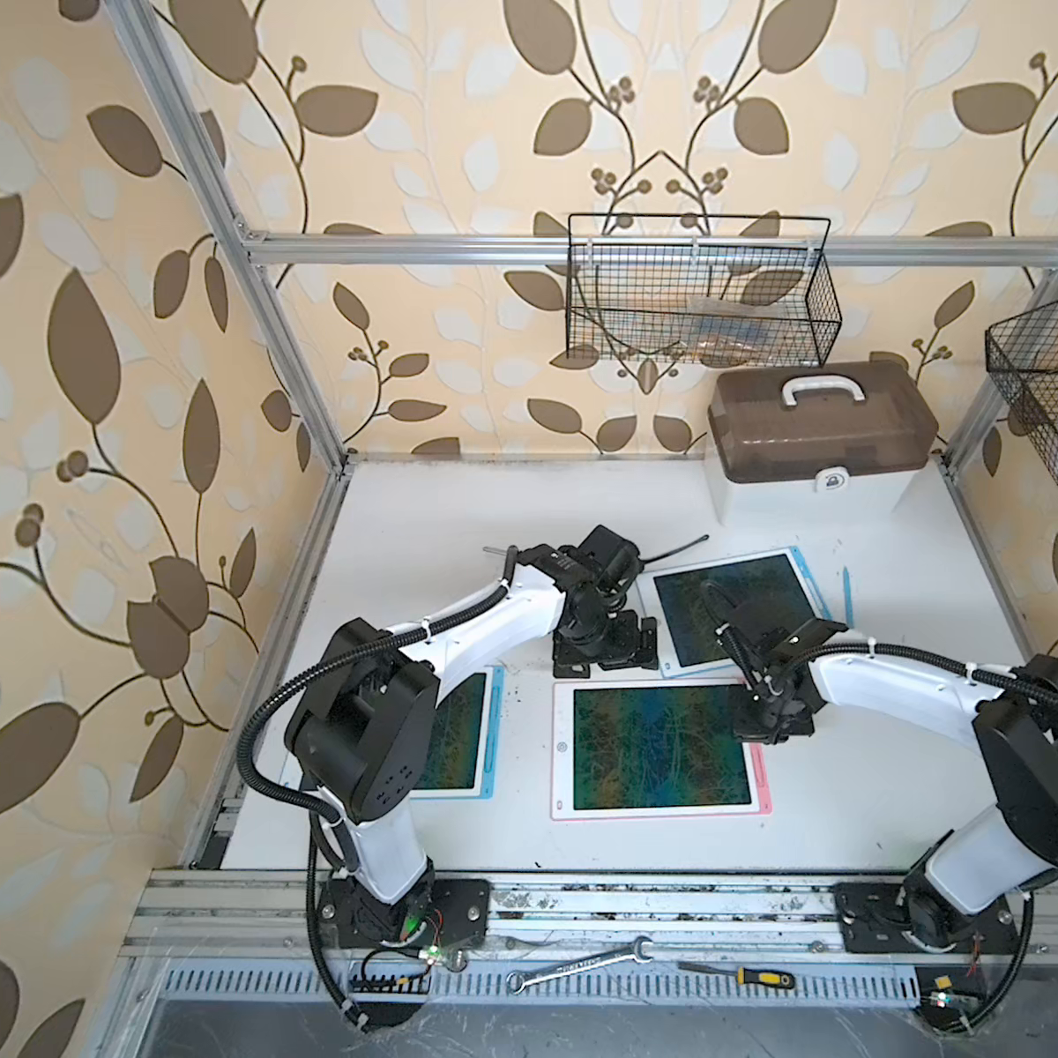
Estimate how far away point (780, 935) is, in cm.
75.0
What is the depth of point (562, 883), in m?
0.789
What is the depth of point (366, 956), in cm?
73.0
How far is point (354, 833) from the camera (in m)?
0.546
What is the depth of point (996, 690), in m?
0.490
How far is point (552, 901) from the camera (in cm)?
77.3
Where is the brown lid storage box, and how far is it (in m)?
(786, 453), 1.094 m
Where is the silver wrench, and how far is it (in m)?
(517, 981), 0.721 m
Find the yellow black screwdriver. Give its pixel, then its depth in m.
(759, 977), 0.714 m
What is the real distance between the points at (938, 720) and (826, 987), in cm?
40.7
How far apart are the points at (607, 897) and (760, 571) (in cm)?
53.3
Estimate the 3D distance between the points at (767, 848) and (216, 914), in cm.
67.4
